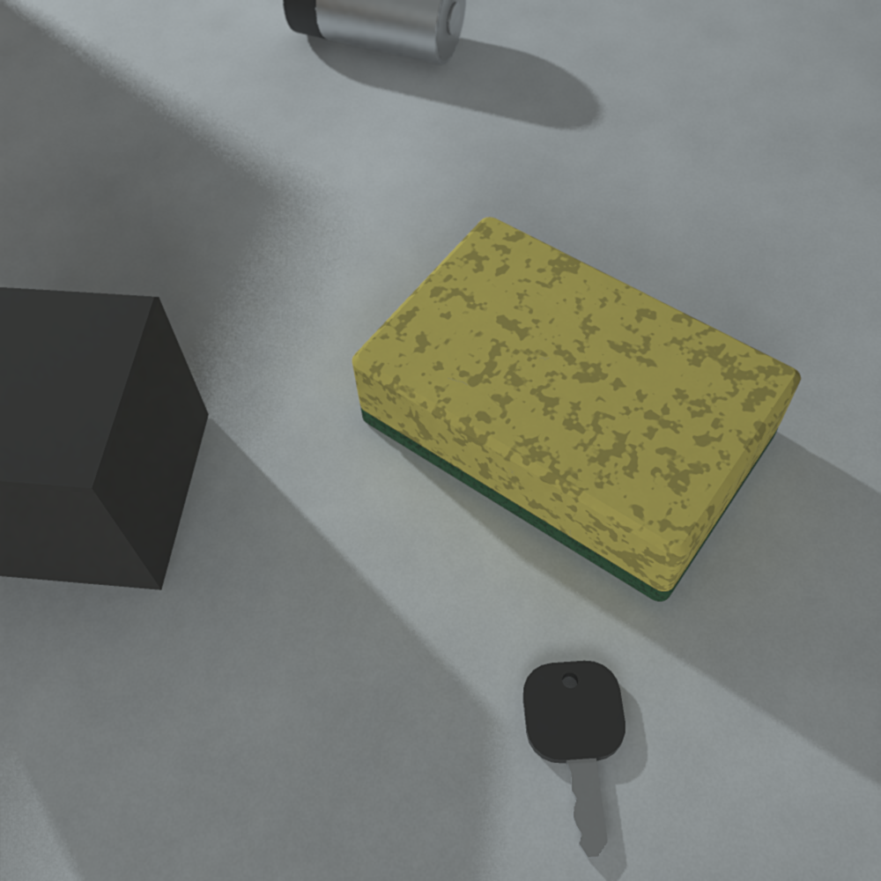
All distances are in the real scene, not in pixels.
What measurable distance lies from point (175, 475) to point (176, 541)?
0.062 ft

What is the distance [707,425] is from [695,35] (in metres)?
0.200

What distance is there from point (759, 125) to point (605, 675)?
0.214 metres

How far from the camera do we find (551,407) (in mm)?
261

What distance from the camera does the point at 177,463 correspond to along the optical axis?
0.276 metres

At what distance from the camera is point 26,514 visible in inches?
9.36

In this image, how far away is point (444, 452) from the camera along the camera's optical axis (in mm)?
277

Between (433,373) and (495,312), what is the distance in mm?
26

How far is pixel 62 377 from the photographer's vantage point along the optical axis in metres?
0.240

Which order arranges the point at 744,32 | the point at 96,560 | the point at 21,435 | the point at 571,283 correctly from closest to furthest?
the point at 21,435 < the point at 96,560 < the point at 571,283 < the point at 744,32

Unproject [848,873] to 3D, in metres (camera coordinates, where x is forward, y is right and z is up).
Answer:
(0.229, 0.093, -0.099)

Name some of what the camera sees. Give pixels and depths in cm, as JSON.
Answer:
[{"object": "sponge", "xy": [574, 402], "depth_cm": 26.2}]

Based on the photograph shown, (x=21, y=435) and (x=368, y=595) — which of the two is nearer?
(x=21, y=435)

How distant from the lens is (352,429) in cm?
29.6

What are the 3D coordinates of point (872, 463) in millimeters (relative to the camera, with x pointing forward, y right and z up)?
(284, 122, -7)

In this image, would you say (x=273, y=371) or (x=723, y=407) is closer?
(x=723, y=407)

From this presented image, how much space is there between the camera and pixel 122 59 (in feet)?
1.277

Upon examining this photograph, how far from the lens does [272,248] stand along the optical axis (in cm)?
33.5
